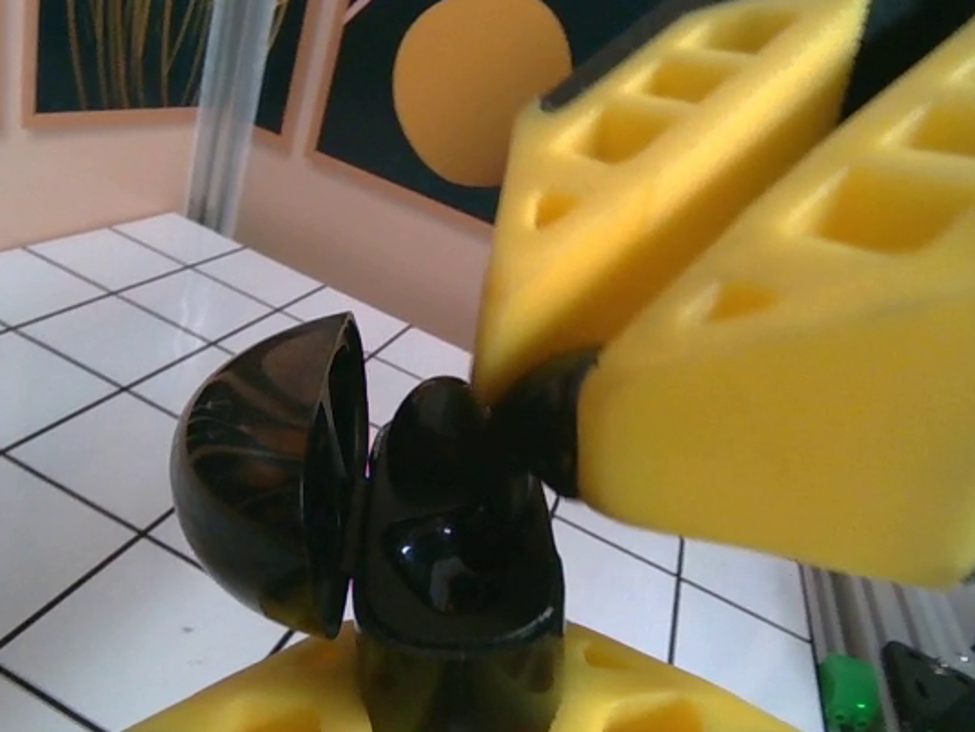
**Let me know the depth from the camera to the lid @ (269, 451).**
Approximately 6.3cm

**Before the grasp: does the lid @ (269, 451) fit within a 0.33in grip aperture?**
No

